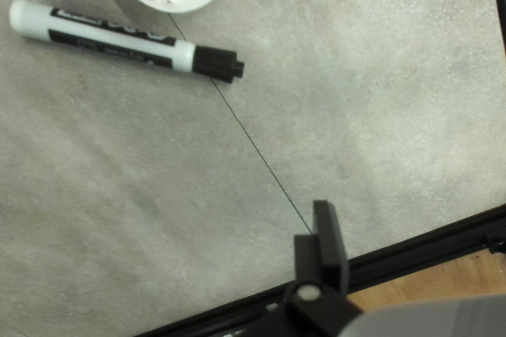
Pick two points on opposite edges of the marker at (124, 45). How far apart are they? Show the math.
True span ~ 1.6 cm
Endpoints: (122, 57), (129, 27)
Span in pixels = sqrt((129 - 122)**2 + (57 - 27)**2) = 31 px
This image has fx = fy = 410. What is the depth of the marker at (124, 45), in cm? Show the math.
Distance from the camera = focal length * true span / span in pixels = 410 * 1.6 / 31 = 21.2 cm
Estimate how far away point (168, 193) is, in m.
0.295
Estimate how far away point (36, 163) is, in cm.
27.8
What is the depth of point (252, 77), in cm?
24.5
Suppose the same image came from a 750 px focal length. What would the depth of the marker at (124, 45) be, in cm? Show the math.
Distance from the camera = focal length * true span / span in pixels = 750 * 1.6 / 31 = 38.7 cm
